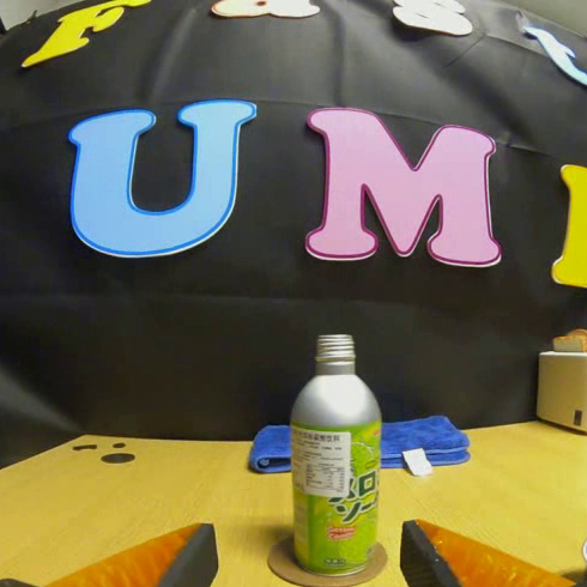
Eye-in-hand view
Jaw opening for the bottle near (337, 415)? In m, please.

0.061 metres

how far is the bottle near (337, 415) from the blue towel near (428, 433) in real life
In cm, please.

41.8 centimetres

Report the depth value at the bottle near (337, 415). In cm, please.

24.0 centimetres

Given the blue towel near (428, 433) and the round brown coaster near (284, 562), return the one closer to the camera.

The round brown coaster

